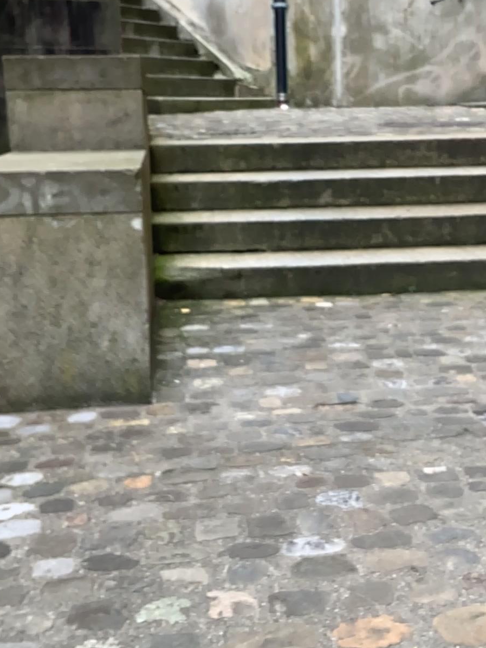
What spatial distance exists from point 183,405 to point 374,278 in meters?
1.58

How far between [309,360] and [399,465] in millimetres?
852

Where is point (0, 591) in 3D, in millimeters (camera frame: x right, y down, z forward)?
(-418, 462, 1588)

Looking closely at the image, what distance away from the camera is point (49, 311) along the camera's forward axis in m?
2.42

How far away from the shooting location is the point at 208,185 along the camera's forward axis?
13.9 ft

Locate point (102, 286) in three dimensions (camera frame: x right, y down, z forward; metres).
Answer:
(-0.38, -0.10, 2.42)

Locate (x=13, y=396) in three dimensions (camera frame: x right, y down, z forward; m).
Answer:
(-0.63, 0.20, 2.46)

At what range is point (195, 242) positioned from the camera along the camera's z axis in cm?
395

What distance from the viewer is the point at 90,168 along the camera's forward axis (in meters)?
2.34

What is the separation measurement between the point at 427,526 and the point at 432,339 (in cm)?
136

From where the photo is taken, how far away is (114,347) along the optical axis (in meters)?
2.47

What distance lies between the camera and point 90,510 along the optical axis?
1865 mm

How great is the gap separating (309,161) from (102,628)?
3.32 m

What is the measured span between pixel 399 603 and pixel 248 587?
260 millimetres

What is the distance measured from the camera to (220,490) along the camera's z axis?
6.36ft

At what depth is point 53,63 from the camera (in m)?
3.24

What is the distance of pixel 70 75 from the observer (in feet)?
10.6
